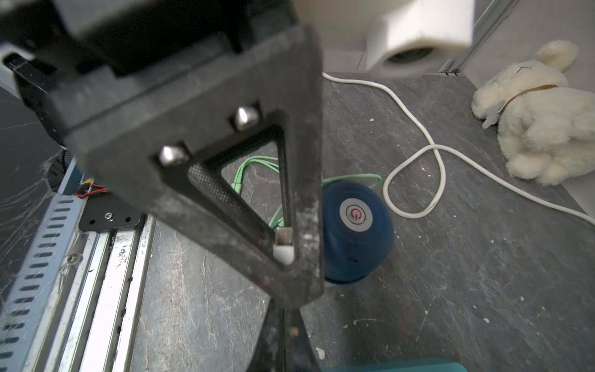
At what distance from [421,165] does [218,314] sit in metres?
0.39

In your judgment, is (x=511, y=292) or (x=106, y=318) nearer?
(x=106, y=318)

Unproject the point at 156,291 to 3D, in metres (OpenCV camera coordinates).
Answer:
(-0.148, 0.112, 0.238)

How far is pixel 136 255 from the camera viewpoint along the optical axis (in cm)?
25.6

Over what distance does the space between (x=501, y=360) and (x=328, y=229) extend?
0.892 ft

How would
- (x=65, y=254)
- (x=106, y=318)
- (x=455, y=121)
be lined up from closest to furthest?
1. (x=106, y=318)
2. (x=65, y=254)
3. (x=455, y=121)

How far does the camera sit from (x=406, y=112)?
1.419 feet

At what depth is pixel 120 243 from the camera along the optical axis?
10.16 inches

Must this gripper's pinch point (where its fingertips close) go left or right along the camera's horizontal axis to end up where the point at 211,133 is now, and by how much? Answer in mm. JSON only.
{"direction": "left", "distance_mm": 18}

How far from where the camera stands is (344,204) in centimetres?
18.6

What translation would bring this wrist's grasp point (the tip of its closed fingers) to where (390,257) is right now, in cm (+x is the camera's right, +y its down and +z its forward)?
(14.2, 4.0, 18.9)

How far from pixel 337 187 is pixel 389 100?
35.7cm

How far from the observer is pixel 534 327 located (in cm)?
26.2

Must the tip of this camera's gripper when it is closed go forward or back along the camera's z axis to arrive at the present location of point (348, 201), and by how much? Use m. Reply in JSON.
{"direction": "forward", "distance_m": 0.092}

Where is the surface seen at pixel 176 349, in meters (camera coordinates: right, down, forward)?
(-0.113, 0.157, 0.214)

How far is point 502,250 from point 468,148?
0.19m

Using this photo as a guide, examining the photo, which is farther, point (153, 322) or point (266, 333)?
point (153, 322)

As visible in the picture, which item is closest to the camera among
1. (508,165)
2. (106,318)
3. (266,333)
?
(266,333)

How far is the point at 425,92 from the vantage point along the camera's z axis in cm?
48.4

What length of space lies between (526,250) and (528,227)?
1.71 inches

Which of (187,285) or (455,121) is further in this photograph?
(455,121)

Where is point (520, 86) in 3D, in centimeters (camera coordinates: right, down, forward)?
(43.6, -17.3, 38.7)

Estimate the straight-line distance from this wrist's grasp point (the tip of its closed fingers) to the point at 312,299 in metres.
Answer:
0.03

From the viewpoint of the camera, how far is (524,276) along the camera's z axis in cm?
29.3

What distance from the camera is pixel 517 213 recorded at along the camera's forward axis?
1.128 feet

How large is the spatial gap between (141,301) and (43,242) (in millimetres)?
139

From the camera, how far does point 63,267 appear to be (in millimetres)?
236
